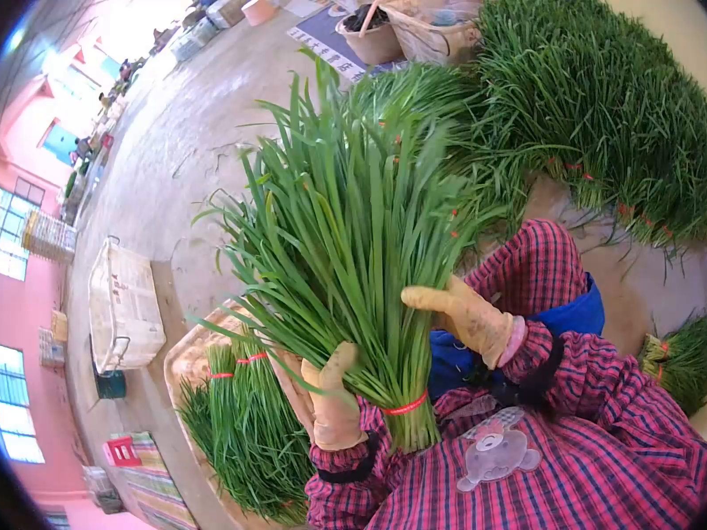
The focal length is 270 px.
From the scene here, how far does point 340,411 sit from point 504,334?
0.202 meters

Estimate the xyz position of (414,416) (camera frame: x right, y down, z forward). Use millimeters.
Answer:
(78, 201, 314)

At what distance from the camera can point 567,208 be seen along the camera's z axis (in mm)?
662

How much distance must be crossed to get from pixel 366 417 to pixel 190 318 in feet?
3.515

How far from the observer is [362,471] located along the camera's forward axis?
30.5 cm

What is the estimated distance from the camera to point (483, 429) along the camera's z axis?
0.784 feet

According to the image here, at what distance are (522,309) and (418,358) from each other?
0.599ft

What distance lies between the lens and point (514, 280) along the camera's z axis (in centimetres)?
35.3

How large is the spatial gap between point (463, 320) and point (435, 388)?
23.6 centimetres

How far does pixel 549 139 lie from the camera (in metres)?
0.553

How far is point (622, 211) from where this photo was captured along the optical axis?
52.5 cm

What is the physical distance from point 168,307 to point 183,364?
2.217ft

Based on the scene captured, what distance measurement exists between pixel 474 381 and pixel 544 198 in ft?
2.067

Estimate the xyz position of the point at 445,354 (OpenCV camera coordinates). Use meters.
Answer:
(0.153, 0.151, 0.423)

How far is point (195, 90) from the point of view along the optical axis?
74.35 inches

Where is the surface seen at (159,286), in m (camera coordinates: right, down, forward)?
(-1.102, 0.127, 1.256)

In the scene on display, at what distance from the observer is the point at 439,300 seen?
10.44 inches

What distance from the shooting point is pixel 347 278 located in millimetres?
282
